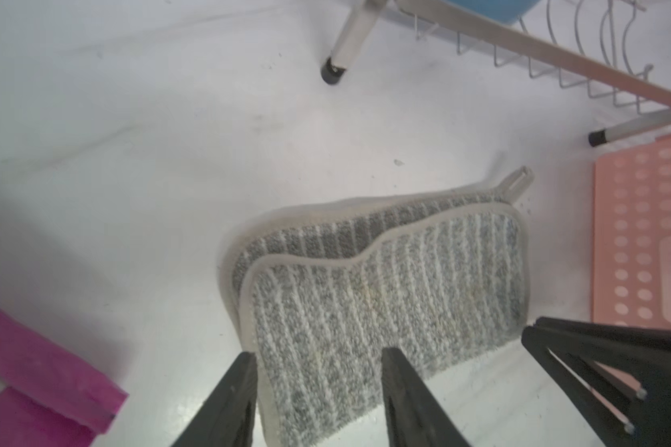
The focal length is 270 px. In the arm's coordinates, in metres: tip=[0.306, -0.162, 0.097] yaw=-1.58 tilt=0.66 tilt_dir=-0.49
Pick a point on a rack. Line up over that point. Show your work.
Rack: pixel (418, 3)
Where the gripper would land: (260, 305)
Offset right in the picture: about 0.061 m
Offset up in the picture: about 0.146 m
Picture right, in the arm's axes = (cos(yaw), sin(yaw)) = (cos(-1.58), sin(-1.58)) = (-0.009, -1.000)
Picture up, in the arm's axes = (-sin(yaw), cos(yaw)) = (1.000, -0.009)
Move = offset right * picture right + offset up * picture up = 0.061 * (-0.009, -1.000) + 0.146 * (1.000, -0.009) = (0.145, -0.062) m
Goal = tip + move = (0.306, -0.162) + (0.145, -0.062) = (0.451, -0.224) m
Distance to move = sqrt(0.145^2 + (-0.062)^2) = 0.158 m
Already lined up (within 0.02 m)? 0.158 >= 0.02, so no
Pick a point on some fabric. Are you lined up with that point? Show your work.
Fabric: pixel (431, 294)
Where the gripper would land: (260, 305)
Offset right in the picture: about 0.130 m
Offset up in the picture: about -0.001 m
Picture right, in the arm's axes = (cos(yaw), sin(yaw)) = (cos(-1.58), sin(-1.58)) = (-0.009, -1.000)
Picture up, in the arm's axes = (-sin(yaw), cos(yaw)) = (1.000, -0.009)
Move = offset right * picture right + offset up * picture up = 0.130 * (-0.009, -1.000) + (-0.001) * (1.000, -0.009) = (-0.002, -0.130) m
Goal = tip + move = (0.306, -0.162) + (-0.002, -0.130) = (0.304, -0.292) m
Distance to move = sqrt((-0.002)^2 + (-0.130)^2) = 0.130 m
Lined up (within 0.02 m)? 0.130 >= 0.02, so no
